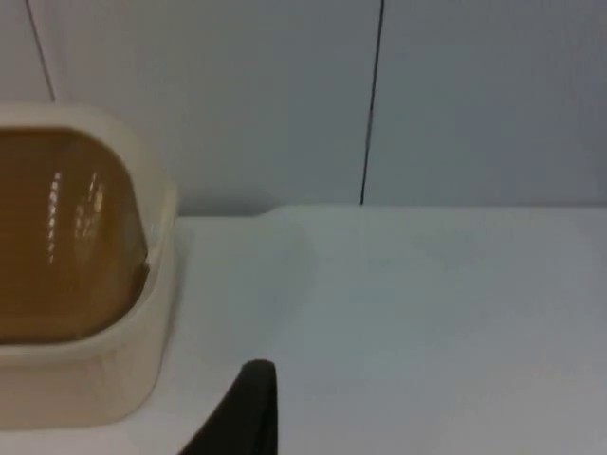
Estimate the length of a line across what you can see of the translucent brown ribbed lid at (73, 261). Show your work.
True span ≈ 18.1 cm
Edge pixels: (73, 132), (73, 339)
Span in pixels = 339 - 132 = 207 px
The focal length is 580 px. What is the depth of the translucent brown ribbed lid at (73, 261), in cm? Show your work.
Depth = focal length * true span / span in pixels = 580 * 18.1 / 207 = 50.7 cm
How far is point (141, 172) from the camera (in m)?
0.548
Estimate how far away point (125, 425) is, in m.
0.570
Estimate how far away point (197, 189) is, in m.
0.825
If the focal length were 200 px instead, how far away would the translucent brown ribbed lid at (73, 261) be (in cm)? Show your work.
Depth = focal length * true span / span in pixels = 200 * 18.1 / 207 = 17.5 cm
